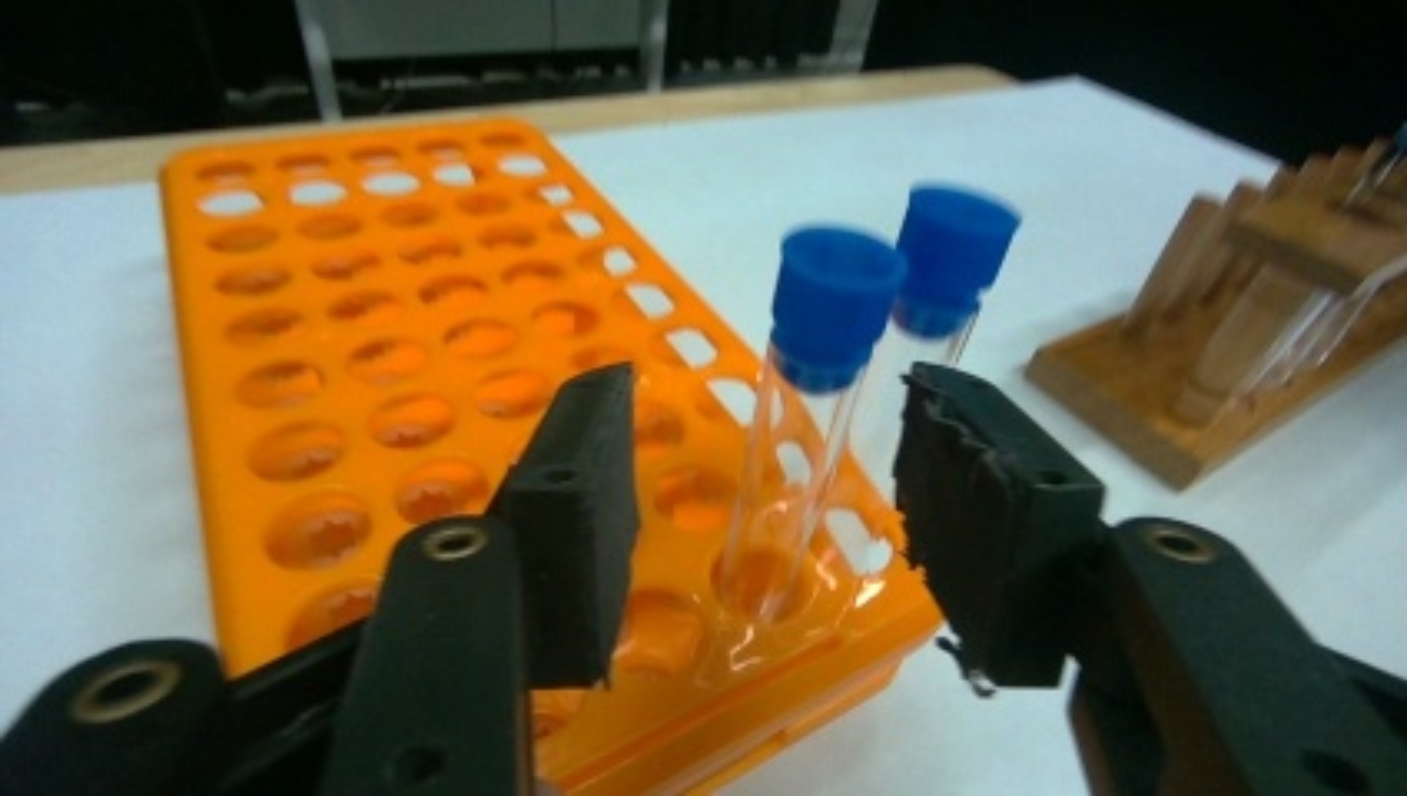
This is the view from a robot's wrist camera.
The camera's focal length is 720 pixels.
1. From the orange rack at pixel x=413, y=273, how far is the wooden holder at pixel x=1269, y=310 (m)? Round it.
Best guess: 0.25 m.
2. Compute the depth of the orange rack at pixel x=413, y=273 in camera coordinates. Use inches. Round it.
8 in from the camera.
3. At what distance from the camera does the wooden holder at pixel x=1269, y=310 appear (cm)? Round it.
21 cm from the camera.
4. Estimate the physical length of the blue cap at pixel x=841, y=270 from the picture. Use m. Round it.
That's around 0.02 m.
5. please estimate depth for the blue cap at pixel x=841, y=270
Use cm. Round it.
Roughly 9 cm from the viewpoint.
